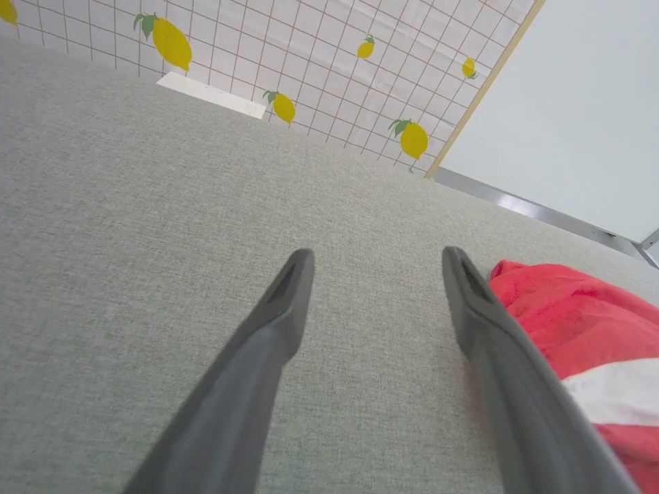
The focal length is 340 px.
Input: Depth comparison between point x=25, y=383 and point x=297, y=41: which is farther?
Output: Point x=297, y=41.
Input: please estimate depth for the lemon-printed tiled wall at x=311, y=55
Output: 71.5 cm.
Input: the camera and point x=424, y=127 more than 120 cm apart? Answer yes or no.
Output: No.
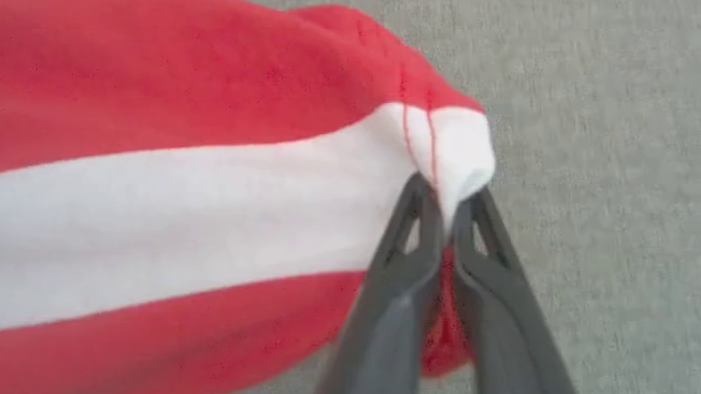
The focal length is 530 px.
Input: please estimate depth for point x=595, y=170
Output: 15.3 cm.
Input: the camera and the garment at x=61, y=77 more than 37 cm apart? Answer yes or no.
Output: No.
